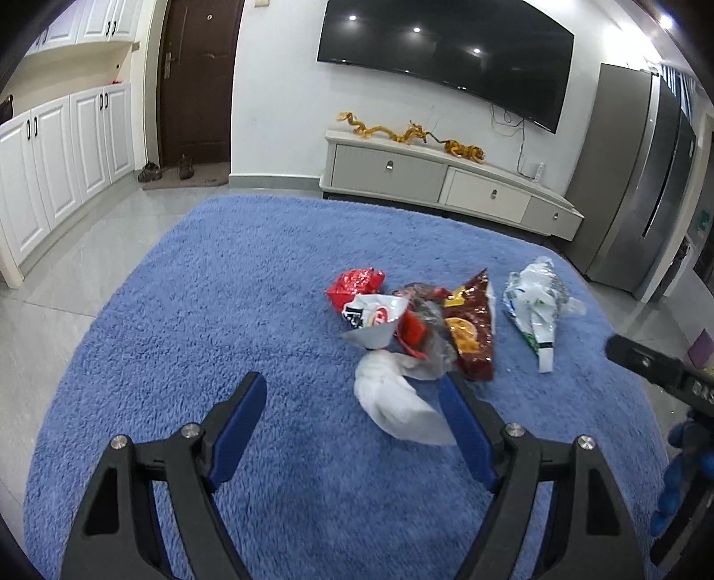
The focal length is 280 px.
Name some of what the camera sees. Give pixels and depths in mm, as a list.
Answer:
- blue rug [223,276]: 220 mm
- red foil wrapper [355,283]: 207 mm
- dark red snack bag [473,330]: 151 mm
- TV stand [446,178]: 1299 mm
- white-green plastic bag [536,303]: 197 mm
- white printed wrapper [375,319]: 153 mm

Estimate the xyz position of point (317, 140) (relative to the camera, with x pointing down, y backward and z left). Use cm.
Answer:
(-92.2, -137.1, 20.6)

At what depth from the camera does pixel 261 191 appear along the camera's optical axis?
1504mm

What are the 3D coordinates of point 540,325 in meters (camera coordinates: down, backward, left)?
(0.021, -0.194, -0.160)

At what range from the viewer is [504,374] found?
183 millimetres

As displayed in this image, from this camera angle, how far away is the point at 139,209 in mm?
1310

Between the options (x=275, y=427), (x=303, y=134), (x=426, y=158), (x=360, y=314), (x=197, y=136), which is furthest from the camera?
(x=197, y=136)

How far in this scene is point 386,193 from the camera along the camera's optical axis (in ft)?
4.435

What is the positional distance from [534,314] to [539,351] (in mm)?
33

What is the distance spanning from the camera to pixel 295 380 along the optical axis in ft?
0.524

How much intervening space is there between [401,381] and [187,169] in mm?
2220

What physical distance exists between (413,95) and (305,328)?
1.584 m

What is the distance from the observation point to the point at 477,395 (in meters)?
0.167

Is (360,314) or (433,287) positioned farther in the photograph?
(433,287)

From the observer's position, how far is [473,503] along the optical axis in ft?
0.365

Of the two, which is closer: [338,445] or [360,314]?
[338,445]

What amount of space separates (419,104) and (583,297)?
1453mm

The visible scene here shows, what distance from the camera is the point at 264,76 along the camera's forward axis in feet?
3.525
